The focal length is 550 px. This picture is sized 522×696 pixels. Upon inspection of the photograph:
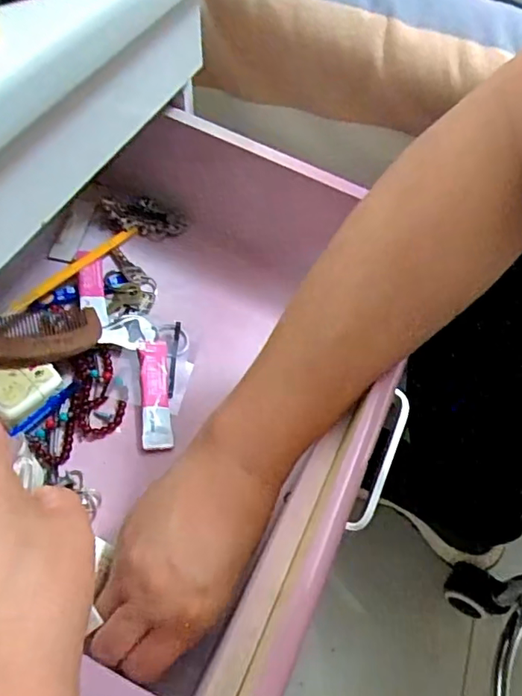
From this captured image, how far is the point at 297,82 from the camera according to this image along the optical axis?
40.5 cm

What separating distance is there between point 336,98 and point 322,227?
9.5cm

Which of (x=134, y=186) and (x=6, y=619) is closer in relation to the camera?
(x=6, y=619)

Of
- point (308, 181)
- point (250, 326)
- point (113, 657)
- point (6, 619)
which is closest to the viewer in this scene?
point (6, 619)

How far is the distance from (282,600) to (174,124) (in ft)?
1.11

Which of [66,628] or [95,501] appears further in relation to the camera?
[95,501]

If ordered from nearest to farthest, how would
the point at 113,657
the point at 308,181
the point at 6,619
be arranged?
the point at 6,619
the point at 113,657
the point at 308,181

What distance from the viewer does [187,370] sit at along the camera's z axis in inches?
16.13

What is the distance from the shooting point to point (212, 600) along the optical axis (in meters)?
0.27

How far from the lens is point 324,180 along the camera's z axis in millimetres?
398

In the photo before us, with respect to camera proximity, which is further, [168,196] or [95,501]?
[168,196]

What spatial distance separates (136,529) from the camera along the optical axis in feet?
0.95

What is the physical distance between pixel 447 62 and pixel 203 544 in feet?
1.13

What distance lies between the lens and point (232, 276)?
46.6cm

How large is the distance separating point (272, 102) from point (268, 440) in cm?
27.6

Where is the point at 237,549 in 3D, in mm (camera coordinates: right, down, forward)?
(-12, 104, 282)

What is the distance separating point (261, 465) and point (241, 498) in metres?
0.02

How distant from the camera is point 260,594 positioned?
0.26 m

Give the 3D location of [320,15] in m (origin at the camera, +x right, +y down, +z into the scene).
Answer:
(0.041, -0.229, 0.376)

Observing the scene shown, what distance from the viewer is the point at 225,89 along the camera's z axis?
426mm

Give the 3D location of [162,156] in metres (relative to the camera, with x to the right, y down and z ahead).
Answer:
(-0.080, -0.156, 0.443)

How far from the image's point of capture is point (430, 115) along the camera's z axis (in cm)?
40.1

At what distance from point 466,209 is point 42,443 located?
0.29 m
